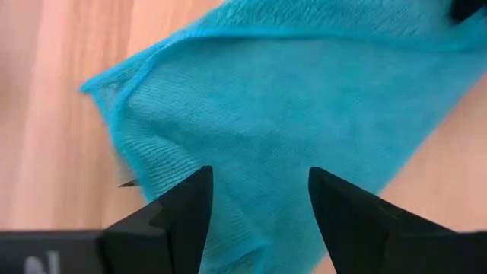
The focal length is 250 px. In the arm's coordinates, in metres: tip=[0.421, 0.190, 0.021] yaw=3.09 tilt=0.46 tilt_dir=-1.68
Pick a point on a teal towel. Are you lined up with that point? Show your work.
Teal towel: at (294, 84)
Where the gripper would land: (261, 176)
Gap right in the picture ≈ 0.019 m
Gap up in the picture ≈ 0.052 m
Picture right, in the arm's axes = (cos(yaw), sin(yaw)) = (cos(3.09), sin(3.09)) = (-0.999, 0.052)
Picture up, in the arm's axes = (-sin(yaw), cos(yaw)) = (-0.052, -0.999)
Move = gap right × picture right + gap up × picture up = 0.019 × (-0.999, 0.052) + 0.052 × (-0.052, -0.999) = (-0.022, -0.051) m
Target = tip + move = (0.421, 0.190) + (-0.022, -0.051) = (0.399, 0.139) m
Length of the move = √((-0.022)² + (-0.051)²) = 0.056 m
Lined up (within 0.02 m)? 0.056 ≥ 0.02, so no
